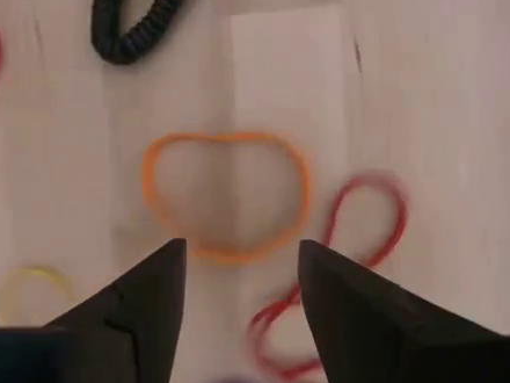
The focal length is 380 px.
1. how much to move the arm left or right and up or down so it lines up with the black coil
Left: 4.4 cm / up: 5.6 cm.
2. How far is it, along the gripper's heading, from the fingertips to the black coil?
About 5.7 cm.
